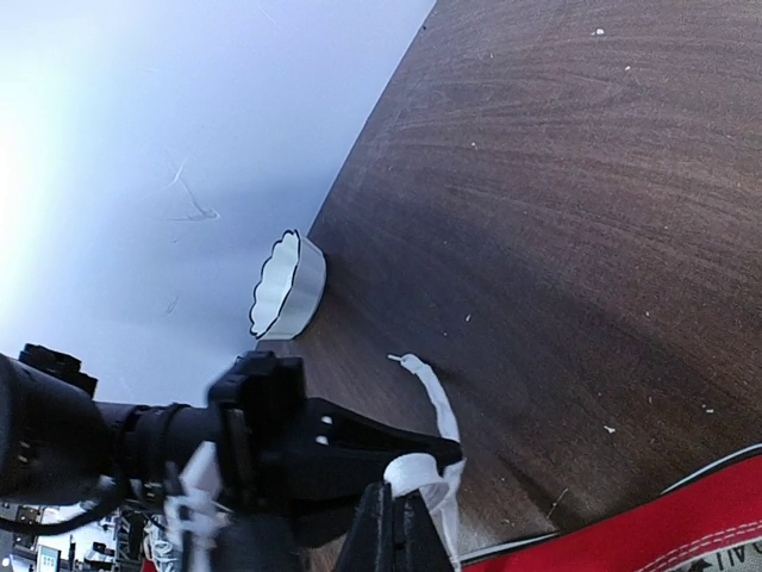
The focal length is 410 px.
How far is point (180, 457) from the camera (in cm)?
14.5
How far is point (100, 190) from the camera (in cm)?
48.2
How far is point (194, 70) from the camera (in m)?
0.474
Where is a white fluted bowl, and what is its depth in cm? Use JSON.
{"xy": [292, 283], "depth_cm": 42.6}
